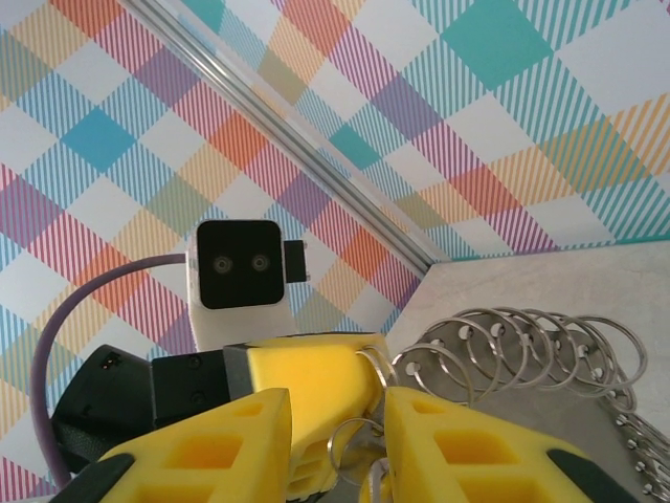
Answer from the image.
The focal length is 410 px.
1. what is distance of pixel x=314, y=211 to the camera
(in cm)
Around 86.3 centimetres
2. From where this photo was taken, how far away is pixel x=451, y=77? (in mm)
Around 496 millimetres
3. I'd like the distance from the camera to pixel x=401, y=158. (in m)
Around 0.690 metres
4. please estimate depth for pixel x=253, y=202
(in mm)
Around 817 millimetres
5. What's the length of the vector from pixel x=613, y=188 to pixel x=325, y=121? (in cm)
Around 46.0 centimetres
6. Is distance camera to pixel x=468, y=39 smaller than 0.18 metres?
No
